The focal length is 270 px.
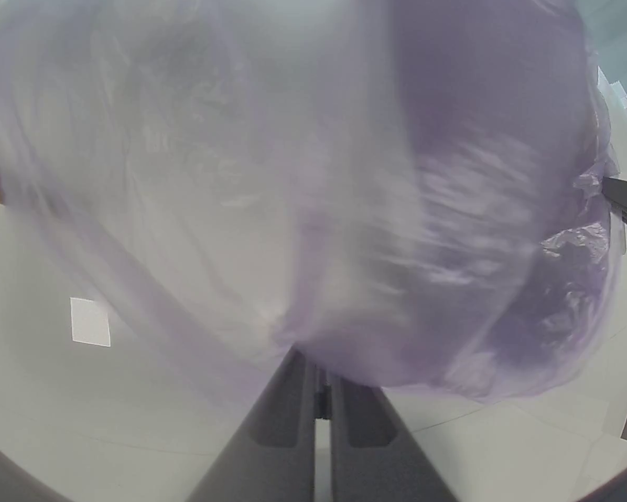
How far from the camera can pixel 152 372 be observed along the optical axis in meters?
0.286

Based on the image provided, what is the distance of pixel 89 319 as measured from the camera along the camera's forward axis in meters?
0.271

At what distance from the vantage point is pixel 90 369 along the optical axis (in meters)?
0.270

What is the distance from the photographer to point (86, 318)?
270 mm

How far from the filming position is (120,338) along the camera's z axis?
0.910ft

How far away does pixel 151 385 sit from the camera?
0.286m
